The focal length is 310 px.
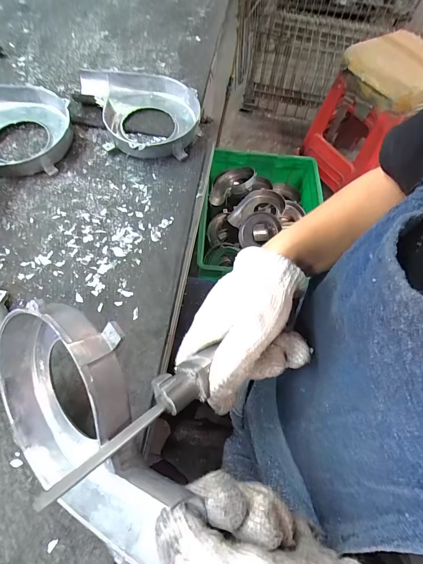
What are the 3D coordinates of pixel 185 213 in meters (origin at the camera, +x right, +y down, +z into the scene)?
(-0.035, -0.092, 0.423)

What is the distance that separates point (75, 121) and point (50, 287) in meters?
0.280

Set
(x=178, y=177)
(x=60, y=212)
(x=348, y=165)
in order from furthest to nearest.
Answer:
(x=348, y=165) → (x=178, y=177) → (x=60, y=212)

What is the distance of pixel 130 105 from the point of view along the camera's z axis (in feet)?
1.660

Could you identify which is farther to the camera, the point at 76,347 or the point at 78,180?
the point at 78,180

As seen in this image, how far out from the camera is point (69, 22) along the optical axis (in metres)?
0.594

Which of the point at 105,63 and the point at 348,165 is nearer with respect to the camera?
the point at 105,63

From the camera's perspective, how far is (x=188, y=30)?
605 mm

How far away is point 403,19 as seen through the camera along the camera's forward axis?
130.5 centimetres

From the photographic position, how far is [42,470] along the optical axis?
260 millimetres

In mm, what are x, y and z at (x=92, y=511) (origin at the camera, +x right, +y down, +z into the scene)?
(-87, 167, 230)

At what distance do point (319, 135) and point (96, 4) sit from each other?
32.76 inches

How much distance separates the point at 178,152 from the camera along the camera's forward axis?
1.500ft

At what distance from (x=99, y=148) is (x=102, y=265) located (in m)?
0.203

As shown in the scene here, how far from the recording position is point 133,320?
1.137ft

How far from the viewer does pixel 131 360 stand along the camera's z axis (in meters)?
0.325

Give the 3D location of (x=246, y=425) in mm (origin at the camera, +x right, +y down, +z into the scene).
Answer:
(41, 169, 369)

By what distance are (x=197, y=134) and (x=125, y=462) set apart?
45.1 cm

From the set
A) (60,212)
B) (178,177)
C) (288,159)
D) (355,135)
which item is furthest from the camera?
(355,135)

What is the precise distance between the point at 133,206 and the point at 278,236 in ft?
0.723

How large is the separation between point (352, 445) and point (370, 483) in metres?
0.023

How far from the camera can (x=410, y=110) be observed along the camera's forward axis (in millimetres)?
948

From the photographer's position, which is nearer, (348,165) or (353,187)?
(353,187)
